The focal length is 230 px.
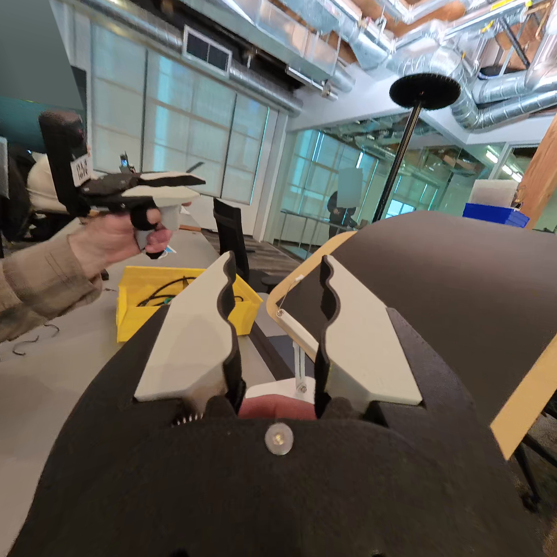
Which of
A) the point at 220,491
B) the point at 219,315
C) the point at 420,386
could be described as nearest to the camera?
the point at 220,491

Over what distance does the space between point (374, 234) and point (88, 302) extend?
0.50m

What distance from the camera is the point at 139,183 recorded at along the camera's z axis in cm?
33.6

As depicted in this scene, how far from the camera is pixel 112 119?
3.93 metres

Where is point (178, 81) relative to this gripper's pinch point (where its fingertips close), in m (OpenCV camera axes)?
(-1.767, -3.460, 3.979)

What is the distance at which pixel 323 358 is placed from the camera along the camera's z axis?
0.237ft

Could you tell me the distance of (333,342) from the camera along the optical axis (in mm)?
77

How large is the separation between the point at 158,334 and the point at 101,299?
66.3cm

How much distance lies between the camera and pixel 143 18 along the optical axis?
3.10 metres

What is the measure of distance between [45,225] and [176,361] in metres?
2.51

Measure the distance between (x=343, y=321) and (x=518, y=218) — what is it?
1.64 m

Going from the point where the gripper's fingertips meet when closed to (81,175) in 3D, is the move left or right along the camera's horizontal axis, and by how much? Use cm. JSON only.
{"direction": "left", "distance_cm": 25.3}

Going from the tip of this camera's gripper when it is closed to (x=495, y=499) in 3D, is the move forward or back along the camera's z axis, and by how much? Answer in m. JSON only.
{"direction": "back", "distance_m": 0.108}

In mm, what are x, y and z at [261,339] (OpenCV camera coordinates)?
(-43, 157, 601)

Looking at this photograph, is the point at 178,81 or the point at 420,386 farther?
the point at 178,81

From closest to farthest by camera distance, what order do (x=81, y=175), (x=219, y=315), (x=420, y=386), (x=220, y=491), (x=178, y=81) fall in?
(x=220, y=491) < (x=420, y=386) < (x=219, y=315) < (x=81, y=175) < (x=178, y=81)

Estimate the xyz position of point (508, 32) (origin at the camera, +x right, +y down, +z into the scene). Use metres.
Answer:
(2.132, -2.283, 2.170)

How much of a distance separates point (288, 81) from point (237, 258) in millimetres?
4794

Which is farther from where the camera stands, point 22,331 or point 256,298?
point 256,298

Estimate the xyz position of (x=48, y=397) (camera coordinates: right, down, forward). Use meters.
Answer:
(-0.332, 0.172, 0.338)

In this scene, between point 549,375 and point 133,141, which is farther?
point 133,141

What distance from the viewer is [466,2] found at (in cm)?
204.5

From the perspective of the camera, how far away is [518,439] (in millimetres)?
195

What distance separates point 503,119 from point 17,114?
205.65 inches

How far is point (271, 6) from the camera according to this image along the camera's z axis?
2.56m

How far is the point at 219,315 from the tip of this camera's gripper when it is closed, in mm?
75

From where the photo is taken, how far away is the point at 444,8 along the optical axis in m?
2.29
